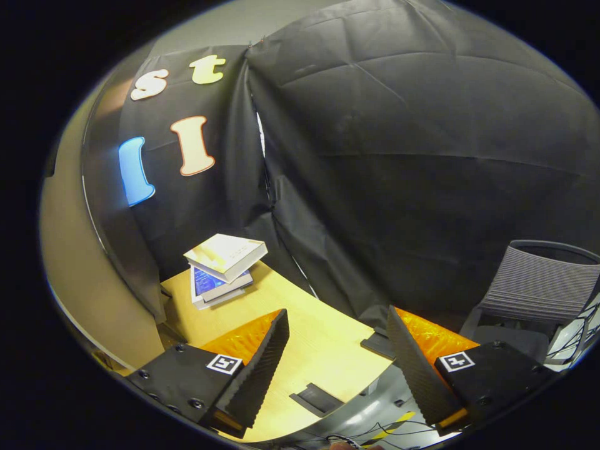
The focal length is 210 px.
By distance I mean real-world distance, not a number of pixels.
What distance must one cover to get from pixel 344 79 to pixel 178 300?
925 millimetres

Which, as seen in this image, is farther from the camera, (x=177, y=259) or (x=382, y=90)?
(x=177, y=259)

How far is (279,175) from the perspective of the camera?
2.836 feet

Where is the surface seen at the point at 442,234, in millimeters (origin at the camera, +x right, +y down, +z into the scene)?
(398, 27, 461)

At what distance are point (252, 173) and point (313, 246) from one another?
1.511 feet

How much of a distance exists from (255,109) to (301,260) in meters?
0.853

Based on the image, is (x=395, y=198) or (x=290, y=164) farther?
(x=290, y=164)

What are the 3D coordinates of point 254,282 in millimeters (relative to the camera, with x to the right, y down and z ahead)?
(-135, 181, 537)

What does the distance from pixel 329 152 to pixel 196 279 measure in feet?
1.958

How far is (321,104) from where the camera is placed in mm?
547

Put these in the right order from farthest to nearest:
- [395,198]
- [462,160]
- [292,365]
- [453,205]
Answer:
1. [395,198]
2. [453,205]
3. [462,160]
4. [292,365]

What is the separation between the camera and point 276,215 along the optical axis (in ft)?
2.977

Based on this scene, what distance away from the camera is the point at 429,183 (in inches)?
17.06

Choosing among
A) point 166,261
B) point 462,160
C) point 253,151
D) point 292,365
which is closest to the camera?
point 292,365

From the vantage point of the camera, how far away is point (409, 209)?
1.662 ft

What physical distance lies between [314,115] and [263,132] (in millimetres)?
327

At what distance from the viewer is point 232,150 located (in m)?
0.834

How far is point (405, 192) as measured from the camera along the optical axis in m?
0.493

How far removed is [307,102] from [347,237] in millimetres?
578

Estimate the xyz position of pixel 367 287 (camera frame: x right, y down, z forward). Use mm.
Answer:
(269, 292, 742)

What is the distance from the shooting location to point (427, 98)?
0.330 m

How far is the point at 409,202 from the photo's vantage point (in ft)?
1.627

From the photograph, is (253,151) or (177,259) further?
(253,151)
